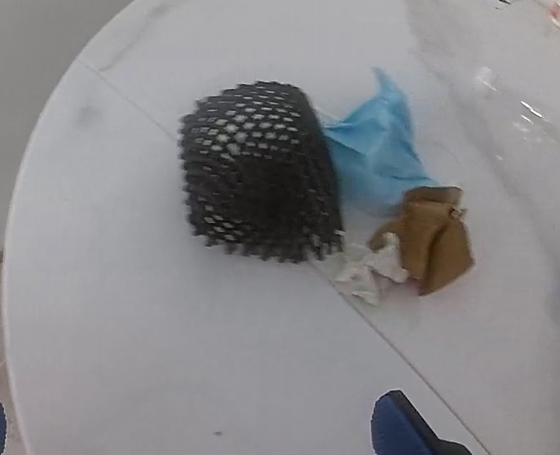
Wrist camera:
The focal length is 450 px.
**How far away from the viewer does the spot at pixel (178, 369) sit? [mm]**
That's 262mm.

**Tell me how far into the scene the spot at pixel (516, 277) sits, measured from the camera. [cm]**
It's roughly 32.5cm from the lens.

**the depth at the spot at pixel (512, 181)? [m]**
Somewhere near 0.387m.

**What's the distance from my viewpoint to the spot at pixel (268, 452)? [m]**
Depth: 0.238m.

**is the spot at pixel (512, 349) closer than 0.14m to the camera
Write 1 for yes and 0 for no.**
0

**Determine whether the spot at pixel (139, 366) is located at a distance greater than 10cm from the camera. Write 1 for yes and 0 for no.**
1

